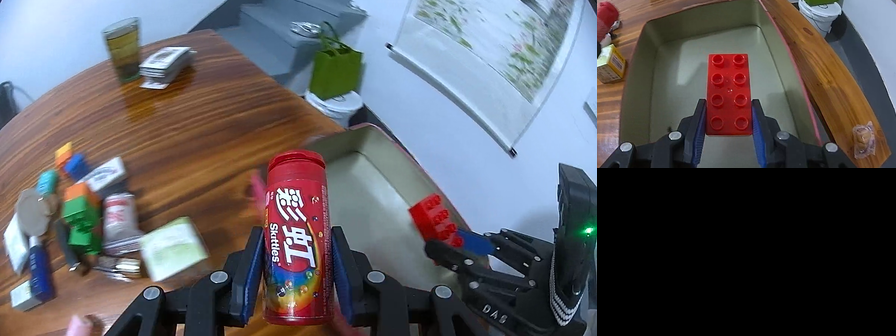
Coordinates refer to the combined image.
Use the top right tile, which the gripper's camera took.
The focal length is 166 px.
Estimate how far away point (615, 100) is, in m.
0.217
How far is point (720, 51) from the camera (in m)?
0.245
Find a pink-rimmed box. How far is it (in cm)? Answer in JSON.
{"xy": [637, 66], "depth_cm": 19.0}
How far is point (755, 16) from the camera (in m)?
0.247
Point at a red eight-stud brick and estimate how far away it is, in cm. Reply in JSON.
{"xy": [728, 93], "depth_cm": 11.3}
